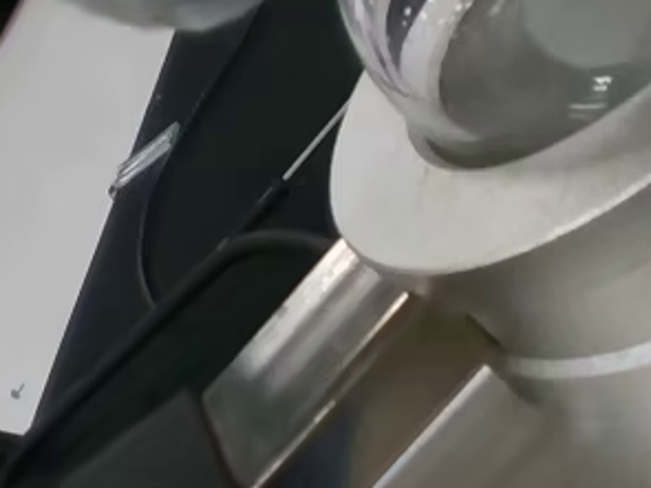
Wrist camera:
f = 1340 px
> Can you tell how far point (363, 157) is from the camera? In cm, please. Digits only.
15.9
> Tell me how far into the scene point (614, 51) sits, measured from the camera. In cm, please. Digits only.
12.6
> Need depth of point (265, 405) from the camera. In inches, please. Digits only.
5.9
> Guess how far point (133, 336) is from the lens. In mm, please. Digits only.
481
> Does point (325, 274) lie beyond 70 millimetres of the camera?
Yes
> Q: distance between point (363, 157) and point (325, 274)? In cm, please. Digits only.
1.5
